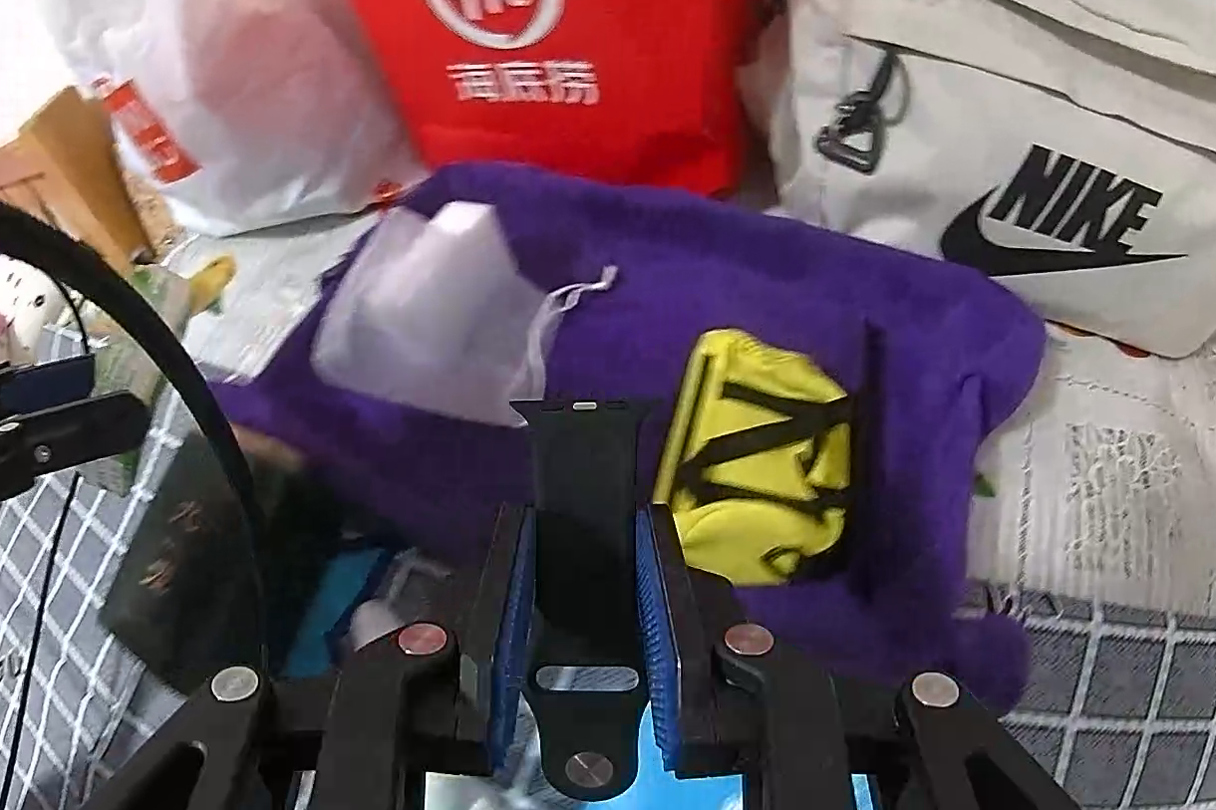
real distance the beige Nike bag at (1043, 128) to the yellow pouch at (763, 466) (cm): 20.3
width across the sheer white drawstring bag at (435, 307) (cm): 10.5
camera-nearest of the sheer white drawstring bag at (435, 307) and the black watch strap: black watch strap
the yellow pouch z distance from camera (cm): 22.9
